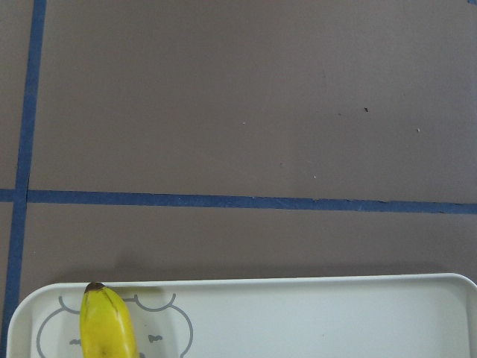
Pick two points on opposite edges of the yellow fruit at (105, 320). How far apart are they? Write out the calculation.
True span ≈ 3.2 cm
Endpoints: (80, 320), (130, 320)
Span in the image = 130 − 80 = 50 px
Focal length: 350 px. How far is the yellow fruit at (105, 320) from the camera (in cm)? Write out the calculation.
Distance from the camera = focal length × true span ÷ span in the image = 350 × 3.2 ÷ 50 = 22.4 cm
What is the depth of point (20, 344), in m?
0.247
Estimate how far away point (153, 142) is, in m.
0.284
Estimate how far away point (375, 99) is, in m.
0.316
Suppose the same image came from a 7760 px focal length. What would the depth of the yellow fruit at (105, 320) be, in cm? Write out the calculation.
Distance from the camera = focal length × true span ÷ span in the image = 7760 × 3.2 ÷ 50 = 496.6 cm
